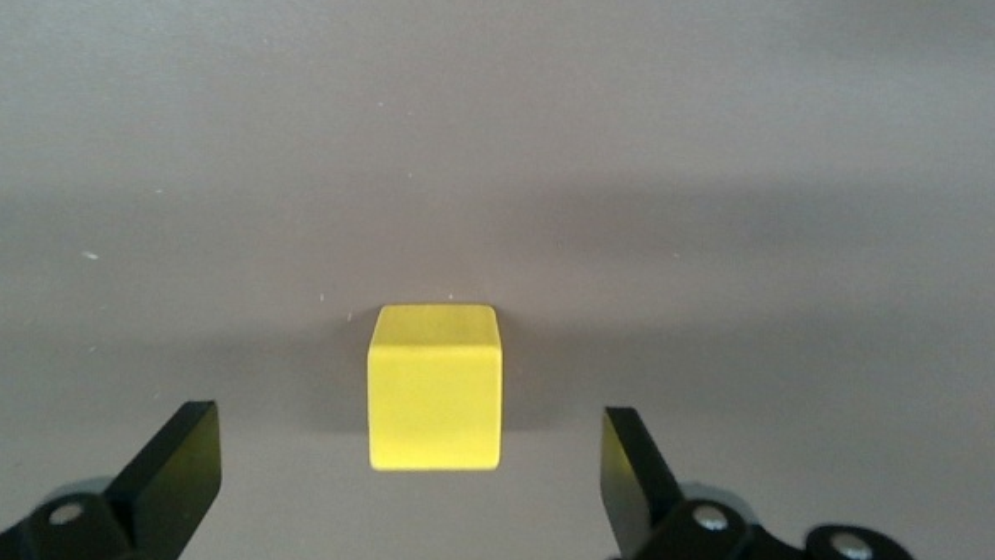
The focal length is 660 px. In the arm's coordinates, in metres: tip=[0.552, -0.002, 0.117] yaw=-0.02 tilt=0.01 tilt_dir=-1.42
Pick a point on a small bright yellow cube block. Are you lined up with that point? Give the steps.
Small bright yellow cube block: pixel (434, 388)
Where the gripper would land: (431, 287)
Offset right in the image: about 0.002 m
Offset up in the image: about -0.024 m
Image right, in the arm's axes = (cos(yaw), sin(yaw)) = (cos(-0.02), sin(-0.02)) = (1.000, -0.020)
Image up, in the arm's axes = (-sin(yaw), cos(yaw)) = (0.020, 1.000)
Move = offset right * image right + offset up * image up = 0.002 * (1.000, -0.020) + (-0.024) * (0.020, 1.000) = (0.002, -0.024) m
Target = tip + move = (0.552, -0.002) + (0.002, -0.024) = (0.554, -0.026) m
Length of the move = sqrt(0.002^2 + (-0.024)^2) = 0.024 m
Lined up (within 0.02 m)? 0.024 >= 0.02, so no
